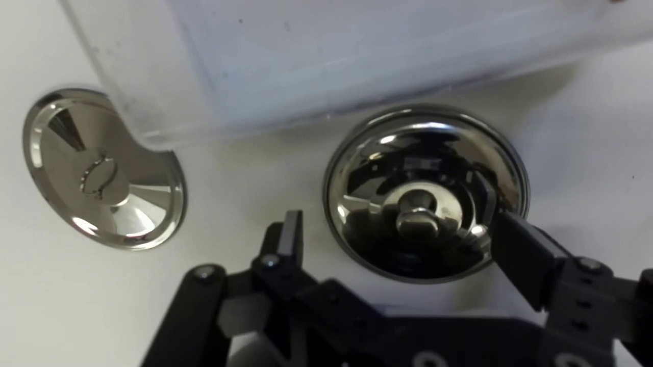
Can you tell how far the surface at (71, 205) is from the camera in mm?
=> 236 mm
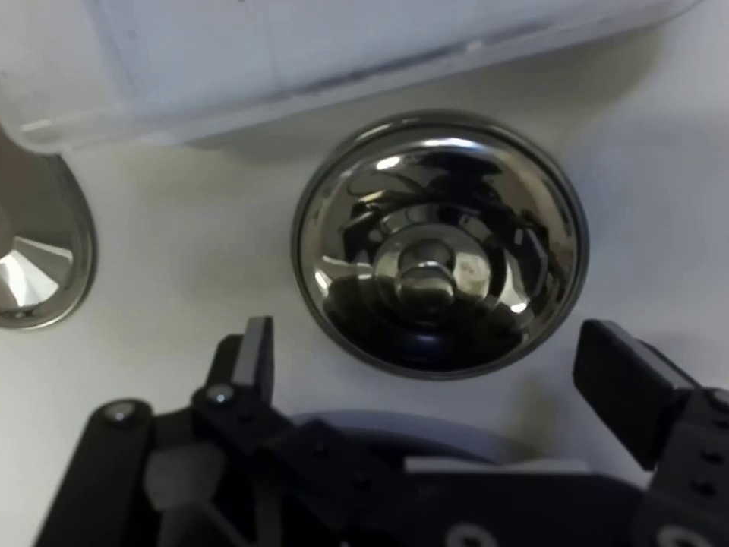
Can you tell how far the surface at (345, 156) is from the camera in mm?
=> 180 mm
